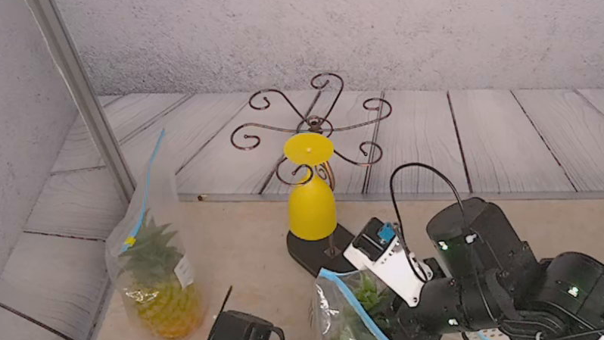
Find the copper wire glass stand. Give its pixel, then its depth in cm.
(317, 247), 111.8 cm
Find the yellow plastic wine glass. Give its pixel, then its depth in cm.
(312, 202), 89.7 cm
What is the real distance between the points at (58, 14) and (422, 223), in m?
0.755
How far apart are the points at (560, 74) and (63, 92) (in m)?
0.902
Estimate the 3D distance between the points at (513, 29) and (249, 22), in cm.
45.5
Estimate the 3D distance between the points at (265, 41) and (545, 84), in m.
0.522
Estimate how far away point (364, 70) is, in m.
1.048
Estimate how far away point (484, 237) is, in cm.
48.3
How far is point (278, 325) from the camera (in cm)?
67.9
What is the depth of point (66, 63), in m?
0.996
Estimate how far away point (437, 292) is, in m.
0.568
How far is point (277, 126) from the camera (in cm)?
89.5
